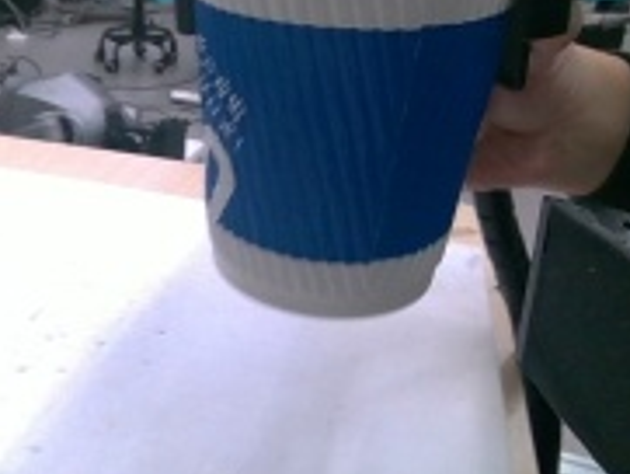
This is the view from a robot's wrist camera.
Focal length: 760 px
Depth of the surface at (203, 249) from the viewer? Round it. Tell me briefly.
Close to 49 centimetres.
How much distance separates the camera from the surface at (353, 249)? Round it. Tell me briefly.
Somewhere near 17 centimetres.
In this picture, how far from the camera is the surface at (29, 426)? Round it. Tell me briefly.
31 centimetres.
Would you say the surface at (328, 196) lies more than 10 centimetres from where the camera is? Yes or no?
Yes
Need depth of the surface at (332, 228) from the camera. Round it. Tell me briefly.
17 centimetres, roughly.
